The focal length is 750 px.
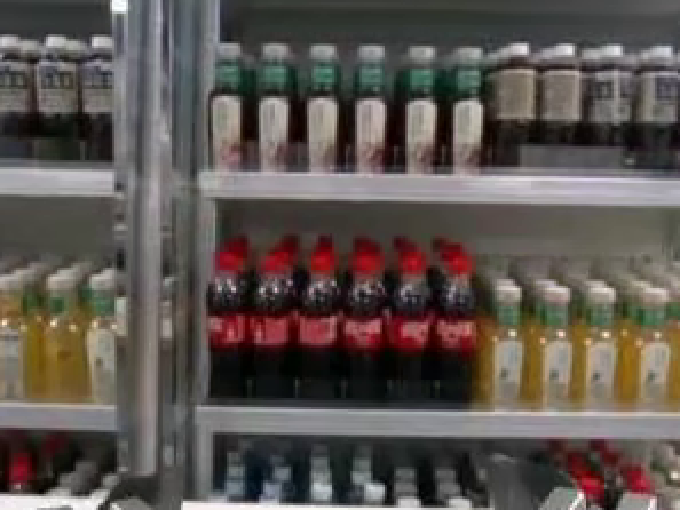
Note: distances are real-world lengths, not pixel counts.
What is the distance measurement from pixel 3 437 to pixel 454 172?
888 millimetres

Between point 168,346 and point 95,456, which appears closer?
point 168,346

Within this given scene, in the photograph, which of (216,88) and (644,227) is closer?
(216,88)

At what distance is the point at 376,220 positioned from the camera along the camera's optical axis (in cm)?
144.0

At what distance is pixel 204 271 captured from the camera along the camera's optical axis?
117.0 cm

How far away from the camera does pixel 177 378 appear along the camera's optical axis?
1090mm

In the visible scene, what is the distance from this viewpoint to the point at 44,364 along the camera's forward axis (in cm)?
115.5

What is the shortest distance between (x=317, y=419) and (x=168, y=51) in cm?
57.3

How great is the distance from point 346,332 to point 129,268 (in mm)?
339

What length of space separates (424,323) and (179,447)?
0.413m

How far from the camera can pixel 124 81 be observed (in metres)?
1.011

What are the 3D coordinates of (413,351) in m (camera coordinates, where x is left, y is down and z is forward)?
(-0.111, 0.148, 1.144)

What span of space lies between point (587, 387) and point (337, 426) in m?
0.385

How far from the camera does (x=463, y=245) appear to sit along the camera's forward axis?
57.25 inches

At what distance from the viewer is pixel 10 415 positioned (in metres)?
1.114

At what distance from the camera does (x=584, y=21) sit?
1.441m

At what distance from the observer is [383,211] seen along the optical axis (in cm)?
143.3

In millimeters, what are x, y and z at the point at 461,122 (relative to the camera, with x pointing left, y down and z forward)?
(-183, -199, 1160)

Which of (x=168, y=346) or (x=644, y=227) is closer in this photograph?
(x=168, y=346)

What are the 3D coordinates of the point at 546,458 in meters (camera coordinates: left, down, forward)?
(-0.364, 0.361, 1.313)

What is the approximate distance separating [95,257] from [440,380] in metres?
0.711
